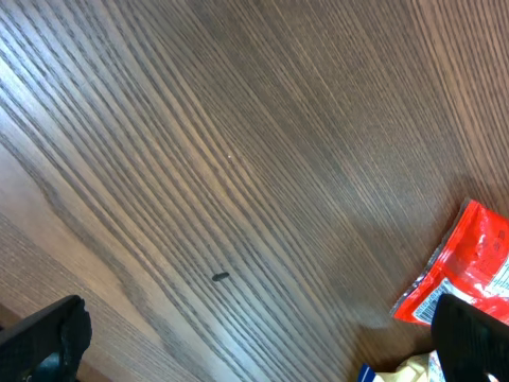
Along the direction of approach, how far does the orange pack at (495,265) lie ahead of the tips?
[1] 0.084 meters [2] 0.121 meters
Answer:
[2] 0.121 meters
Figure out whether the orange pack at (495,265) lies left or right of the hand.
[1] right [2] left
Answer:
[1] right
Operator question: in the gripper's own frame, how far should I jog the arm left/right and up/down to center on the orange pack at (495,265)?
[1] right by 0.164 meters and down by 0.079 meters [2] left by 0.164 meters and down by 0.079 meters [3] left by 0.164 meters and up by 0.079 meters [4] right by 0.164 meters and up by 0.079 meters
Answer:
[1] right by 0.164 meters and down by 0.079 meters
